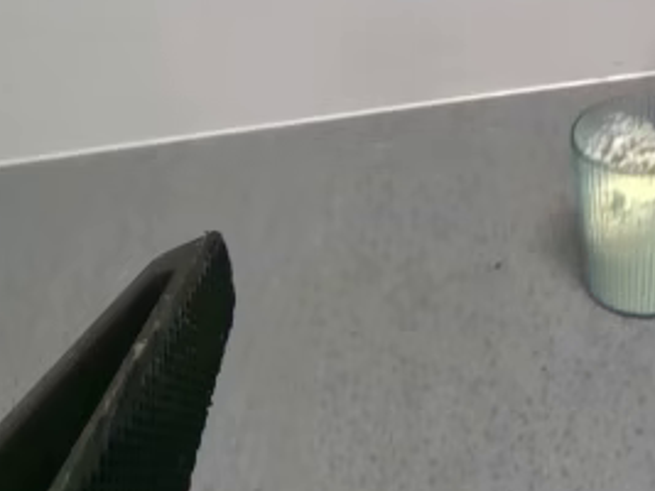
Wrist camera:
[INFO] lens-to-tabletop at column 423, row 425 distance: 0.427 metres
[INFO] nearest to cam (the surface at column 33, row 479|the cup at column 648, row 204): the surface at column 33, row 479
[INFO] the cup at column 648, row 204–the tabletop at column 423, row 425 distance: 0.169 metres
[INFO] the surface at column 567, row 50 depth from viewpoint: 0.674 metres
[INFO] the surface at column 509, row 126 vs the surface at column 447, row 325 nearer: the surface at column 447, row 325
